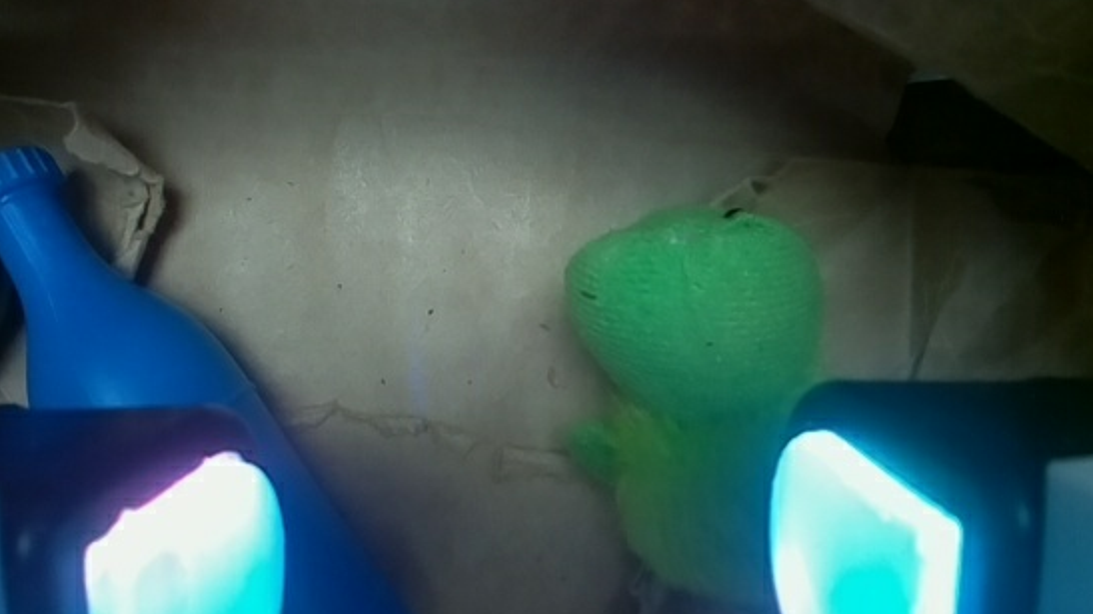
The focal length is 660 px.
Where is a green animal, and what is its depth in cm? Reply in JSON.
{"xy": [694, 305], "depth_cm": 8.9}
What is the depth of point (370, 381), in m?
0.13
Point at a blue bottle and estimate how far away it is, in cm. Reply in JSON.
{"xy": [108, 345], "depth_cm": 10.1}
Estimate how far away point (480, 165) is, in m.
0.13
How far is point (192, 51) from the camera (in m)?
0.13
